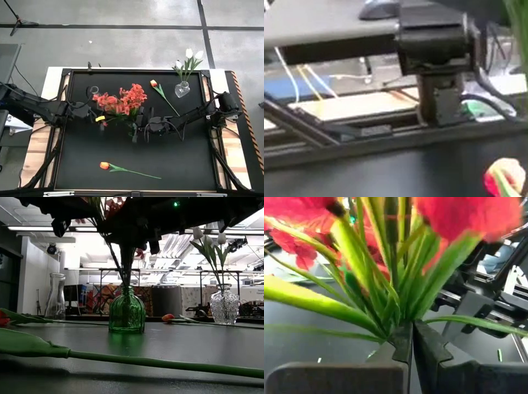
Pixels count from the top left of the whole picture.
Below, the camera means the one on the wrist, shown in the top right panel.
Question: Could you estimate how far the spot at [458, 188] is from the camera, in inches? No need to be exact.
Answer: 16 inches

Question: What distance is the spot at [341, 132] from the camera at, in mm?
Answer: 499 millimetres

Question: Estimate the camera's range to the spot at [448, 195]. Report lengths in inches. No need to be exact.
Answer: 16 inches

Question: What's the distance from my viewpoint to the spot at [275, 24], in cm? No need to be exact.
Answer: 87 centimetres

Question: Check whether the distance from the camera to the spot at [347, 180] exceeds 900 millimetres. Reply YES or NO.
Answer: NO

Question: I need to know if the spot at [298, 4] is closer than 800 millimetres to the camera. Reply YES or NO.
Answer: NO

